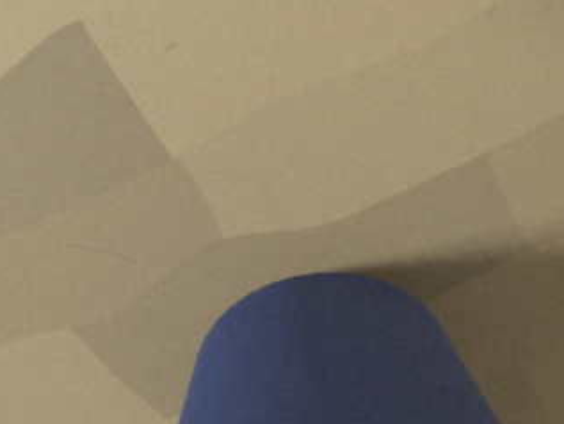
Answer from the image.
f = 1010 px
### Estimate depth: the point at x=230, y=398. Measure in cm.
The depth is 18.5 centimeters.

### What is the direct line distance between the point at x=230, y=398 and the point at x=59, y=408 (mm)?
Roughly 67 millimeters.

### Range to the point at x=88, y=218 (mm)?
The depth is 208 millimeters.

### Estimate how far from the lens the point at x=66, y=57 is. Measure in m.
Depth: 0.190 meters.

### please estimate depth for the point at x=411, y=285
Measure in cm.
The camera is 22.2 centimeters from the point at x=411, y=285.

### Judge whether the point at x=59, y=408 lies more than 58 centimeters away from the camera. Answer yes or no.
no

